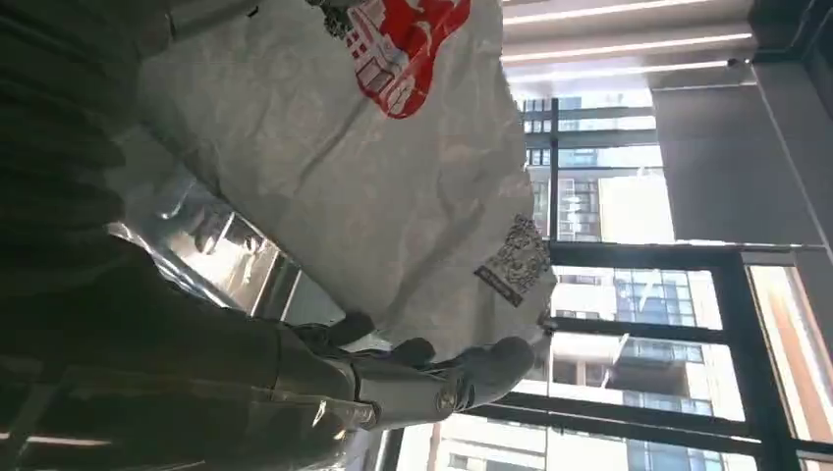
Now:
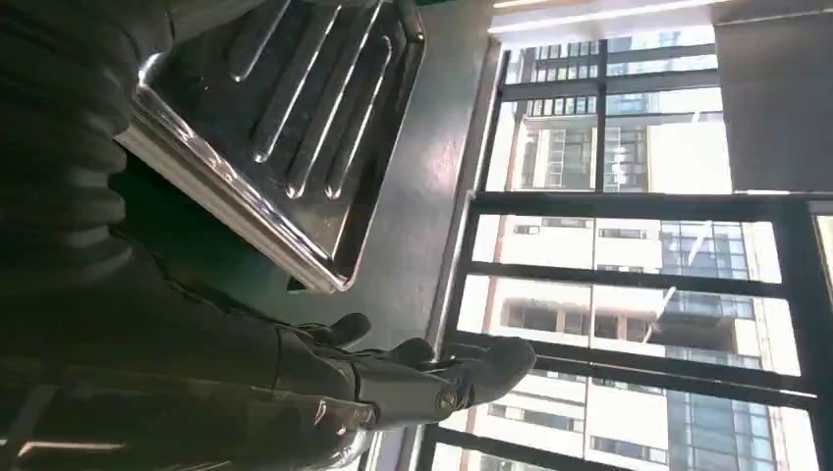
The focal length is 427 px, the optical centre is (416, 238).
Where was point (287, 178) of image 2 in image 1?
moved
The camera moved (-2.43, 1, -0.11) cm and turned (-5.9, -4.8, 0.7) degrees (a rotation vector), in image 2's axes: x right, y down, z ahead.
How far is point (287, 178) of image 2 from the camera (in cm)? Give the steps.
In image 1: it moved, so can't triangulate
Depth ≈ 30.3 cm
